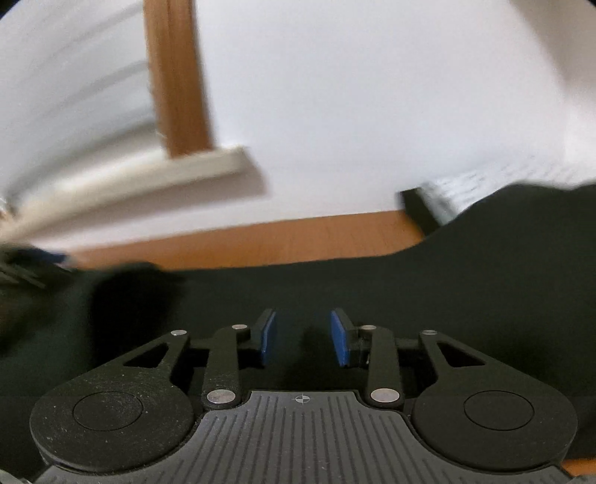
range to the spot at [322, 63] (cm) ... 32
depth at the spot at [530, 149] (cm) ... 31
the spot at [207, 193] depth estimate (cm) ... 40
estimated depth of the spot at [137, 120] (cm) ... 38
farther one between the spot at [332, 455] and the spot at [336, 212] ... spot at [336, 212]
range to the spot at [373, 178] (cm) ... 40
